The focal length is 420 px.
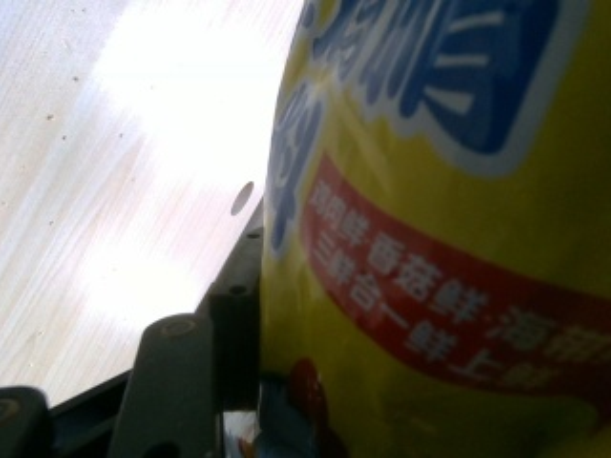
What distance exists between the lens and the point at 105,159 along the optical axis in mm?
201

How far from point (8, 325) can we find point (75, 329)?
44 millimetres

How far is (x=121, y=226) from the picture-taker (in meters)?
0.233

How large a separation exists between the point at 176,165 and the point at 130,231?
0.047 meters

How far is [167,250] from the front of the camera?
0.933 feet

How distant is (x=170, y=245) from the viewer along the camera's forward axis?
284 mm

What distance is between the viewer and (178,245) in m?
0.293

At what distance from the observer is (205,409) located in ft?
0.202

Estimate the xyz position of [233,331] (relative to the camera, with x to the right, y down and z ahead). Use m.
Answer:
(-0.015, 0.021, 0.088)

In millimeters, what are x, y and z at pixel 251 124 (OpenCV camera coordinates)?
(-39, -76, 305)

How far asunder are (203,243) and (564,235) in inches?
11.75

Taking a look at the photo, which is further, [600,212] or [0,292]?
[0,292]

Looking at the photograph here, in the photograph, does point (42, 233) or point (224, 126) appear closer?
point (42, 233)

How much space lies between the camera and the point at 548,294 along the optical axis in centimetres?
4.6

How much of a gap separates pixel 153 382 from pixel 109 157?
164 mm

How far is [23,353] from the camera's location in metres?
0.212

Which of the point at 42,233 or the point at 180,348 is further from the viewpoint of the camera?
the point at 42,233

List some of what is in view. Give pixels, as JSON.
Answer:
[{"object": "snack bag", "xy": [518, 229]}]
